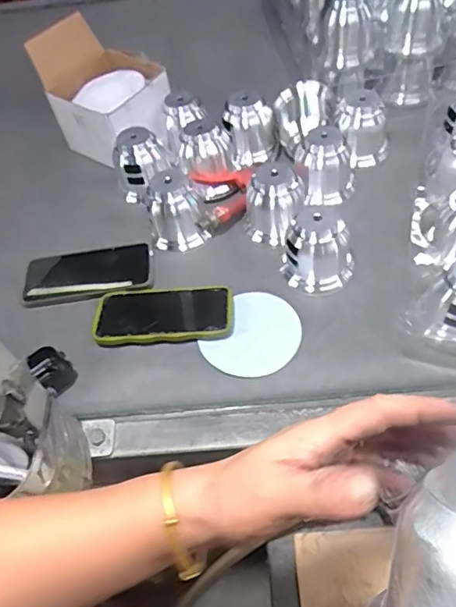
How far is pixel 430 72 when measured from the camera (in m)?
0.82

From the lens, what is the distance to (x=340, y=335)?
23.27 inches

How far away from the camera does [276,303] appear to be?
0.63 meters

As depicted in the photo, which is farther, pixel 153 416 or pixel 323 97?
pixel 323 97

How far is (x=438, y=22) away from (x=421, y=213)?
322 millimetres

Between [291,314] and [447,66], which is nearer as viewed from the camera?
[291,314]

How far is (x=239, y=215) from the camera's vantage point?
712 mm

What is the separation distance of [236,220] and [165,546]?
50.9cm

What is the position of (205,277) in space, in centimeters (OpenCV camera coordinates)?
(-2.9, -3.3, 68.9)

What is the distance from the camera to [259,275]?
2.200ft

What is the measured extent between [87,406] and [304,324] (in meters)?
0.26

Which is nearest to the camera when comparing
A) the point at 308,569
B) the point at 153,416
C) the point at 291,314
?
the point at 308,569

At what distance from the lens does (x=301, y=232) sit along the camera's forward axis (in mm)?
601

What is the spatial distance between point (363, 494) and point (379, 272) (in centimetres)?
46.7

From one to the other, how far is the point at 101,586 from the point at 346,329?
0.40 m

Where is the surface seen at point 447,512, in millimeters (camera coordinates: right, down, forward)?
(75, 72, 169)

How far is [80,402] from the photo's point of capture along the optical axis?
580 millimetres

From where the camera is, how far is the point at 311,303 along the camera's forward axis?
2.067 ft

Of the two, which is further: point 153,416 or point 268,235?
point 268,235

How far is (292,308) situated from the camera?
24.50 inches

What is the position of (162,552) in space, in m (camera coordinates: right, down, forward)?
(-0.036, 0.136, 0.274)

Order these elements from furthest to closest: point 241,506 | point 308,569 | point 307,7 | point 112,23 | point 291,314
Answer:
point 112,23 > point 307,7 > point 291,314 > point 308,569 > point 241,506

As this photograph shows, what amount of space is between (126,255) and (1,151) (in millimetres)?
437
